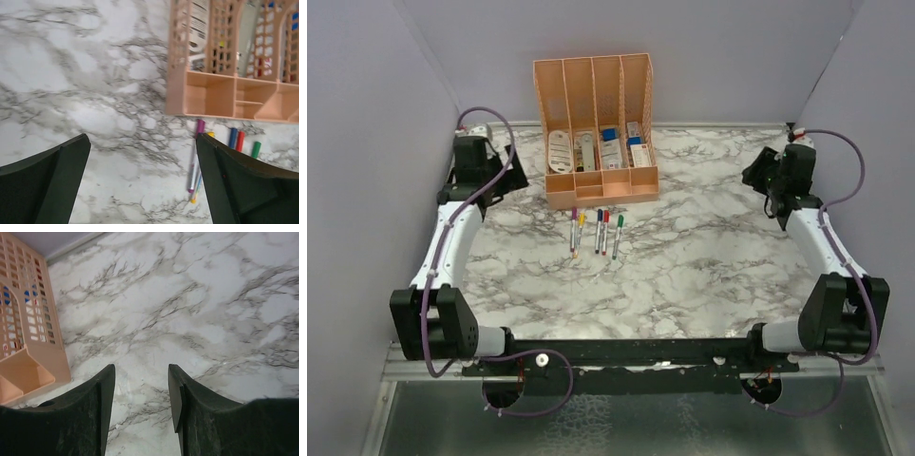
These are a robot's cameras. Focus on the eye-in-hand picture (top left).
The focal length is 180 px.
The orange organiser seen at (210, 100) appears at a camera distance of 34 centimetres.
The side of the gripper that the orange organiser seen at (210, 100) is on is the right.
Moving straight along its axis, the tool tip reaches the level of the purple-capped pen seen at (194, 163) after 7 centimetres.
The purple-capped pen seen at (194, 163) is positioned to the gripper's right.
